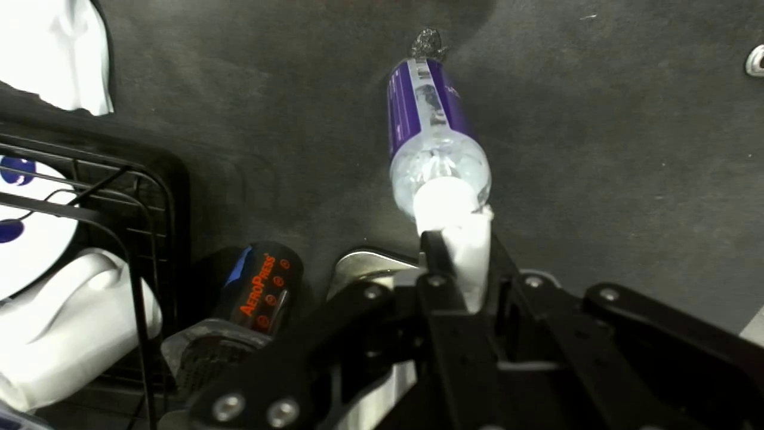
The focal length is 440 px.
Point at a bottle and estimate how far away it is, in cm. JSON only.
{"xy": [439, 166], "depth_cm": 18.1}
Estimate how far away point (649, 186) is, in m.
0.356
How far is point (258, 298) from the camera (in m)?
0.355
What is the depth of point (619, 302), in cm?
11.6
